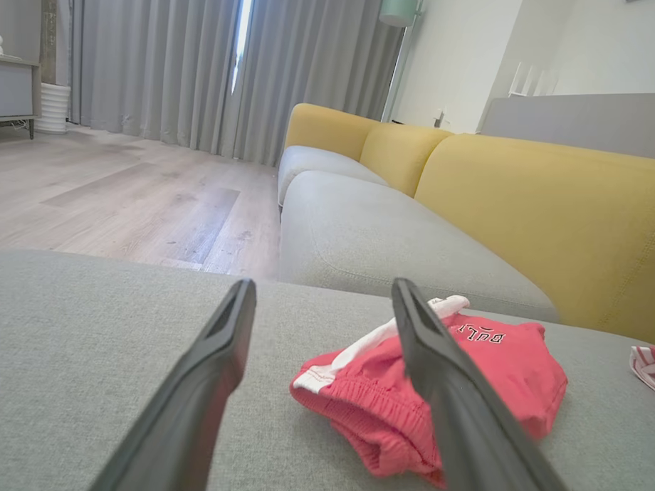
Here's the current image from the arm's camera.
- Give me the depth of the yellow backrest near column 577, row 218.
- About 80.3 cm
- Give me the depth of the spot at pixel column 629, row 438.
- About 29.1 cm
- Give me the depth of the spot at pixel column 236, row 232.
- About 161.7 cm
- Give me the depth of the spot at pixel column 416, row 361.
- About 8.1 cm
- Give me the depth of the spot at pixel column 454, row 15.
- About 237.7 cm
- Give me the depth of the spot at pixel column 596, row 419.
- About 30.5 cm
